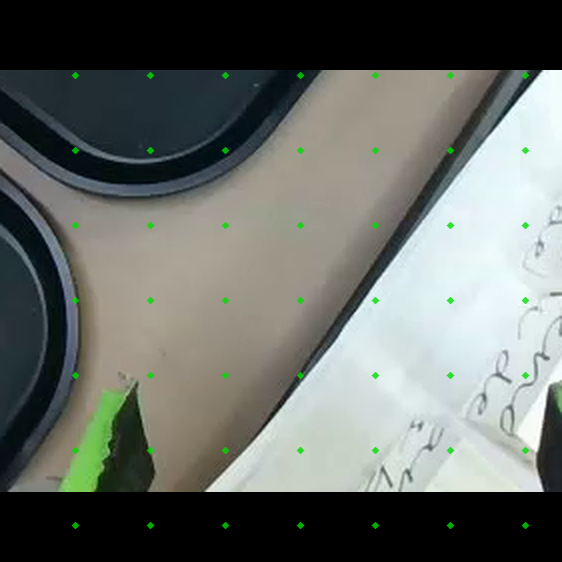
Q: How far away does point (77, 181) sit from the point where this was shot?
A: About 10.0 in.
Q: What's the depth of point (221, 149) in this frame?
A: Somewhere near 10.2 in.
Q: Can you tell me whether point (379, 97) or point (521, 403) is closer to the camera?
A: Pretty sure it's point (521, 403).
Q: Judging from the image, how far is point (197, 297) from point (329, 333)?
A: About 1.9 in, straight-line.
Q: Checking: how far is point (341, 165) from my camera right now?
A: Depth: 10.4 in.
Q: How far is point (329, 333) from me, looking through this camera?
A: Around 10.1 in.
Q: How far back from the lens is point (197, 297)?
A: Its depth is about 10.1 in.
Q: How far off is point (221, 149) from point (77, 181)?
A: Best guess: 2.1 in.
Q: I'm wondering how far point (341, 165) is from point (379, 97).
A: Just about 1.2 in.
